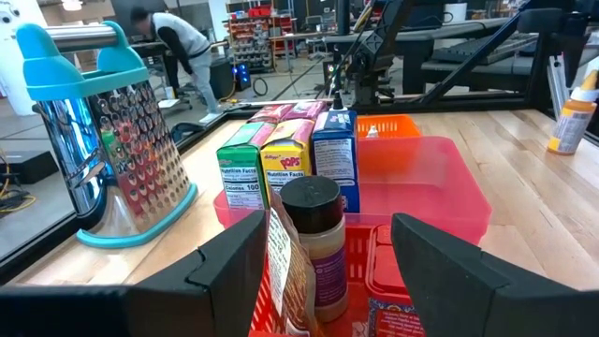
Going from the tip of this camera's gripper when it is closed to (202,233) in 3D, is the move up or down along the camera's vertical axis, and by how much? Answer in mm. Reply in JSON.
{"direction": "down", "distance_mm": 50}

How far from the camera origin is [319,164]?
9.86 inches

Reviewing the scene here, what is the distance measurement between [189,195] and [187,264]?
0.376m

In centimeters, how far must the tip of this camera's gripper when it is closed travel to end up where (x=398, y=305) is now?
8.2

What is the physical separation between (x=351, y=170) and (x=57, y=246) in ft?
1.221

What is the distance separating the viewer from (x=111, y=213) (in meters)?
0.355

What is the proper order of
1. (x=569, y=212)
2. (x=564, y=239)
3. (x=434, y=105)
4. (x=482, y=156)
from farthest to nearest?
(x=434, y=105), (x=482, y=156), (x=569, y=212), (x=564, y=239)

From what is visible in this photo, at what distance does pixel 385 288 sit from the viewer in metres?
0.160

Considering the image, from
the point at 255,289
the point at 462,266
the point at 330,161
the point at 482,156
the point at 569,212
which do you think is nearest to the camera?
the point at 462,266

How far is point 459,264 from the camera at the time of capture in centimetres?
6.8

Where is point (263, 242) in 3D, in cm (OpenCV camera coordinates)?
(-1.3, 2.3, 9.8)

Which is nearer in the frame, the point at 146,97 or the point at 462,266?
the point at 462,266

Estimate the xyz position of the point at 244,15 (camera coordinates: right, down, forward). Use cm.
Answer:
(-71.4, -193.9, 375.1)

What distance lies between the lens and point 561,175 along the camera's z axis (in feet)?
1.269

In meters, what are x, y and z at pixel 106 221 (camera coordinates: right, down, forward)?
(-0.235, 0.060, 0.361)

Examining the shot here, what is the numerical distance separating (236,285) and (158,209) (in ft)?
1.140

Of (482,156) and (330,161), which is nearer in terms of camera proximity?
(330,161)

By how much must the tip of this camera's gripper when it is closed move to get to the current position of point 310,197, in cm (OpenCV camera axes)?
(-0.5, -0.3, 7.5)

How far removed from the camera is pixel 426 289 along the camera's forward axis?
0.272ft

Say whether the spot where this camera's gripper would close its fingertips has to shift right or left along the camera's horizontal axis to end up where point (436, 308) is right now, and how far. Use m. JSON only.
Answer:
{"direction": "right", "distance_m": 0.025}

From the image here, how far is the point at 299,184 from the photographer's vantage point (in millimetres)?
201

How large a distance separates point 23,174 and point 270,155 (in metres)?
3.052

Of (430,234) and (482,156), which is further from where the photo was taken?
(482,156)

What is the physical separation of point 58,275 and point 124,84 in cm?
21.8

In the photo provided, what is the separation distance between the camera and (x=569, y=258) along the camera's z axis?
27.0 cm

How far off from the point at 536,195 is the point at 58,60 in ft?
1.752

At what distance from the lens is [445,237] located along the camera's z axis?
84 millimetres
